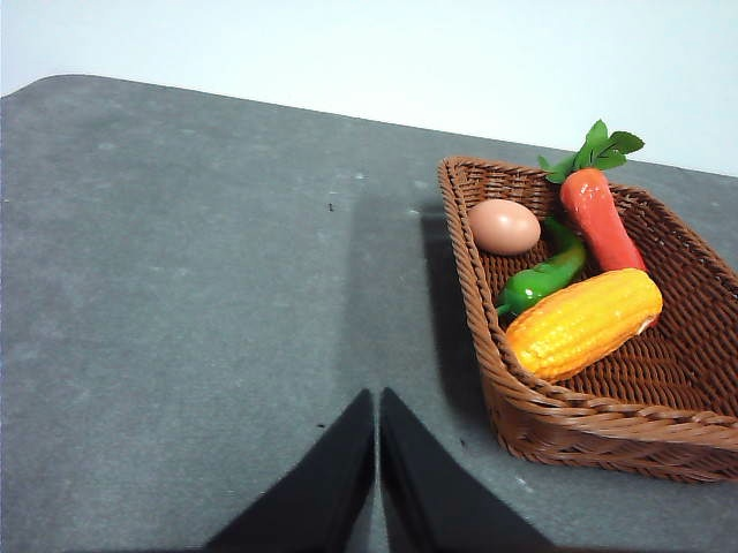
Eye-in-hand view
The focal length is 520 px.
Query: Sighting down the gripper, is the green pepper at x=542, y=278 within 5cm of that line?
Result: No
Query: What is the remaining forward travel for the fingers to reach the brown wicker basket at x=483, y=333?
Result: 11.7cm
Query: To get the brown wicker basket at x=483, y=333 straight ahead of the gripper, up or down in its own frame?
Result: Down
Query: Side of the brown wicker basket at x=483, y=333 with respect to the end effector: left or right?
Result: Right
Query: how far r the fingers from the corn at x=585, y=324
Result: 20.4cm
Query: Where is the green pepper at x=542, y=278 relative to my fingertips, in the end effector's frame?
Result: Right 10.9cm / down 5.2cm / forward 22.2cm
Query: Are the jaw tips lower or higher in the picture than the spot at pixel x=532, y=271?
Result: Lower
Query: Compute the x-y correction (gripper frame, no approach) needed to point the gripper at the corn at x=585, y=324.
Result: Right 11.4cm / down 5.6cm
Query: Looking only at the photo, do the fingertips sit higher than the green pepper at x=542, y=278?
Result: No
